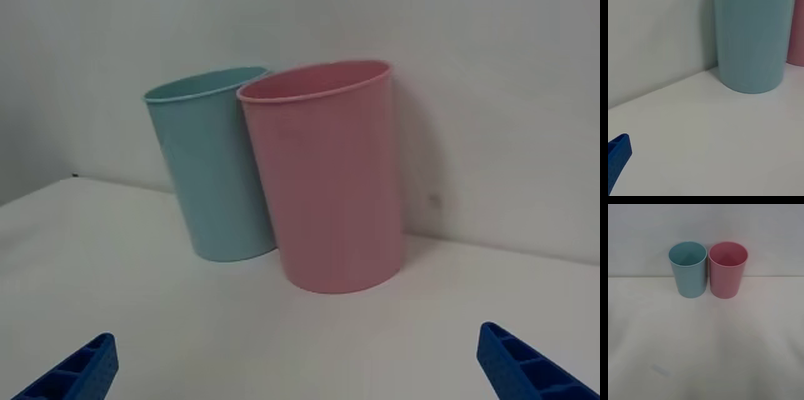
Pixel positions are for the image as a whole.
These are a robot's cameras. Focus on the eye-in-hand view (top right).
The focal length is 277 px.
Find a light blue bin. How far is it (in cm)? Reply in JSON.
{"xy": [755, 28], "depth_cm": 49.6}
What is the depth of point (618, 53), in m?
0.508
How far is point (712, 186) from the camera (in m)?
0.393
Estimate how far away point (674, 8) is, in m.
0.536
